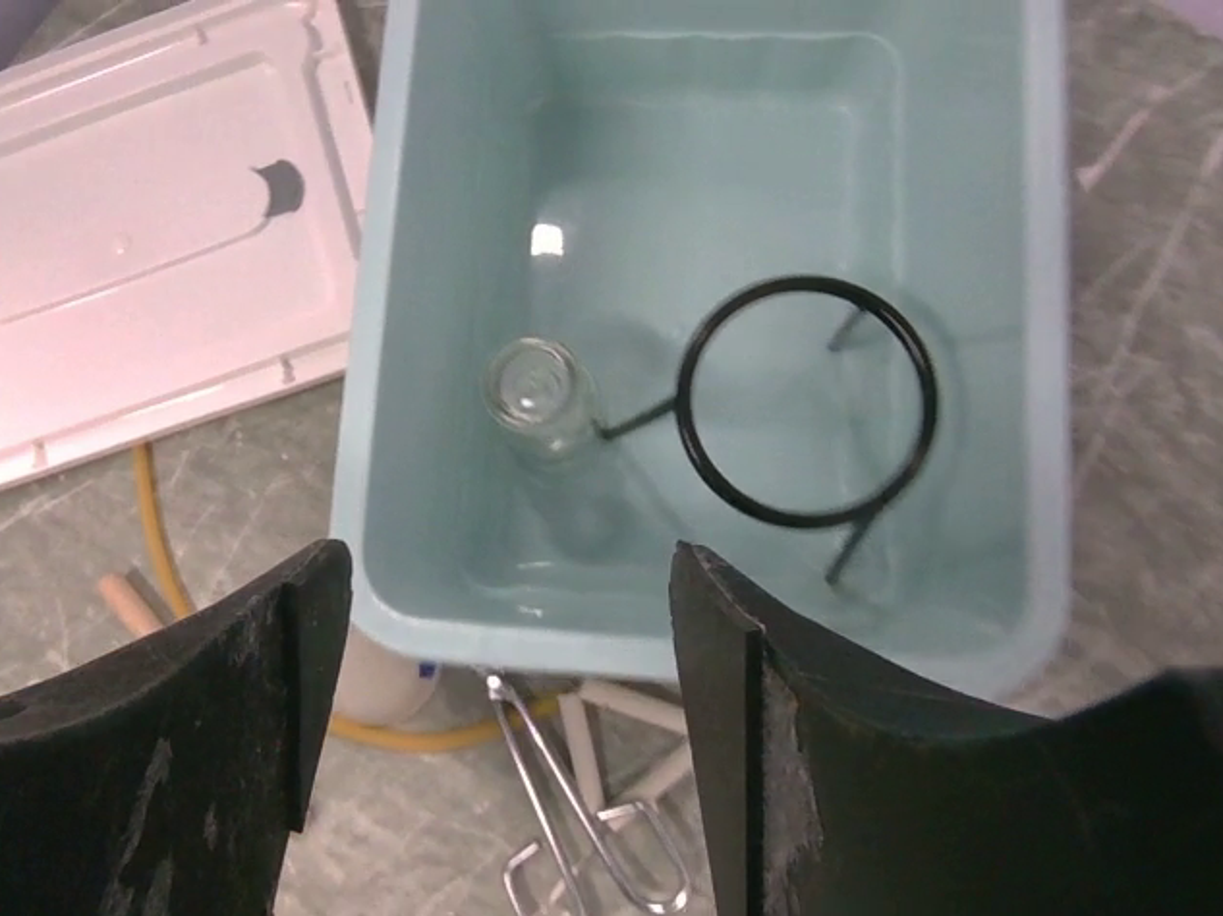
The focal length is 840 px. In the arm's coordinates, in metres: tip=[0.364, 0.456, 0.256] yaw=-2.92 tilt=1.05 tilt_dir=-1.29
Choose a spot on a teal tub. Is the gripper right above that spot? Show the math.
Teal tub: at (644, 153)
Where the gripper would land: (589, 590)
Offset right in the picture ≈ 0.031 m
Offset up in the picture ≈ 0.213 m
Picture right, in the arm's axes = (cos(yaw), sin(yaw)) = (cos(-2.92), sin(-2.92)) = (-0.976, -0.220)
Picture up, in the arm's axes = (-sin(yaw), cos(yaw)) = (0.220, -0.976)
Move = offset right × picture right + offset up × picture up = 0.031 × (-0.976, -0.220) + 0.213 × (0.220, -0.976) = (0.017, -0.215) m
New position = tip + move = (0.364, 0.456) + (0.017, -0.215) = (0.381, 0.241) m
Distance to move = √(0.017² + (-0.215)²) = 0.216 m
Lined up (within 0.02 m)? 0.216 ≥ 0.02, so no
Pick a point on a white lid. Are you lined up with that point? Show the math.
White lid: at (97, 211)
Where the gripper would land: (589, 590)
Offset right in the picture ≈ -0.257 m
Offset up in the picture ≈ 0.199 m
Picture right, in the arm's axes = (cos(yaw), sin(yaw)) = (cos(-2.92), sin(-2.92)) = (-0.976, -0.220)
Picture up, in the arm's axes = (-sin(yaw), cos(yaw)) = (0.220, -0.976)
Move = offset right × picture right + offset up × picture up = -0.257 × (-0.976, -0.220) + 0.199 × (0.220, -0.976) = (0.295, -0.138) m
New position = tip + move = (0.364, 0.456) + (0.295, -0.138) = (0.659, 0.318) m
Distance to move = √(0.295² + (-0.138)²) = 0.326 m
Lined up (within 0.02 m)? 0.326 ≥ 0.02, so no
